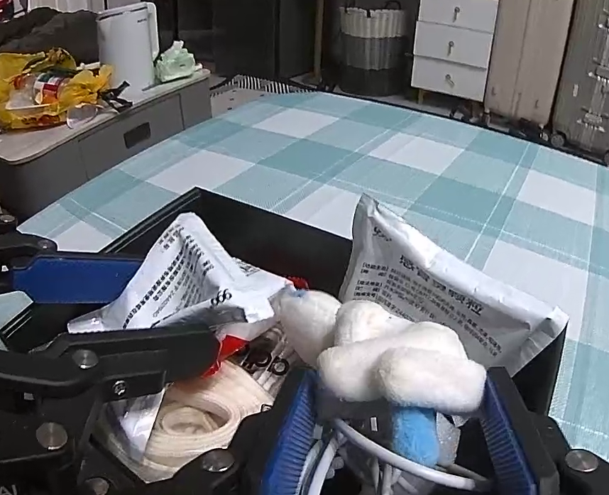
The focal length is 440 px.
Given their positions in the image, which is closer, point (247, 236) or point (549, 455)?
point (549, 455)

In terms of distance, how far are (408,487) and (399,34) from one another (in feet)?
6.838

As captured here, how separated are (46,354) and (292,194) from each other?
275mm

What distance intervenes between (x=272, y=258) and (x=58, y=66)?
103.1 centimetres

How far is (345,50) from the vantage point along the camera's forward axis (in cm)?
195.3

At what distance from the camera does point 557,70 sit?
4.674 feet

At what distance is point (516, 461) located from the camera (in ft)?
0.229

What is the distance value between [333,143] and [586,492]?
41.0cm

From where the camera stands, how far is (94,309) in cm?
16.2

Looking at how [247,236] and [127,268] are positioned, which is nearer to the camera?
[127,268]

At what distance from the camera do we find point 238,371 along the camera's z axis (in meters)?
0.152

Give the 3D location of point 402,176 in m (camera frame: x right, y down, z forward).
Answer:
(0.085, -0.063, 0.377)

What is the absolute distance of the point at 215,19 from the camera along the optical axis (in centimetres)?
226.8

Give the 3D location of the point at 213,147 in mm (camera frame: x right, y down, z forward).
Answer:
(-97, -102, 437)

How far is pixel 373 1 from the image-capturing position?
2042 millimetres

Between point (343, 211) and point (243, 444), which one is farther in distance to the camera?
point (343, 211)

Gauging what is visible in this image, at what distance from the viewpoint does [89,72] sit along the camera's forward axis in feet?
2.675

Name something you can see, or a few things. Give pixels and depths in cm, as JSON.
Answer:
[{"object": "black box", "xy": [533, 369], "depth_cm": 13.3}, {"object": "cream coil", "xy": [193, 427], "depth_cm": 13.6}]
